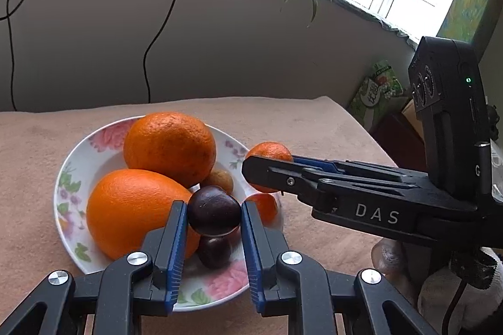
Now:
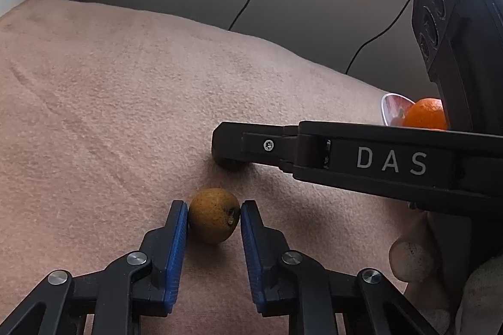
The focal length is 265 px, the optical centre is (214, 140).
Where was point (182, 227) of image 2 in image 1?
on the gripper
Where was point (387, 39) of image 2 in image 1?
[183, 32]
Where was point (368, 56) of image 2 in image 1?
[166, 59]
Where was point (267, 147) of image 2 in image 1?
moved
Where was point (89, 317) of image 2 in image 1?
on the gripper
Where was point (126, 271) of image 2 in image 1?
on the gripper
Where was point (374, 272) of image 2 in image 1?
on the gripper
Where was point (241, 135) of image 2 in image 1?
moved
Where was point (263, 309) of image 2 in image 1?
on the gripper
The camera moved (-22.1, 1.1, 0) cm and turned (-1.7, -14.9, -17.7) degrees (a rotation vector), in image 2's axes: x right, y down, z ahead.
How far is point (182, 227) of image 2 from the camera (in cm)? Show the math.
Same point in image 1: it moves with the camera, so can't triangulate
Depth by eye ≈ 10.3 cm
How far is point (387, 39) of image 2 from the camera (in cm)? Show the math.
Same point in image 1: (183, 32)
Lens distortion: too large to triangulate
Depth by eye ≈ 40.4 cm
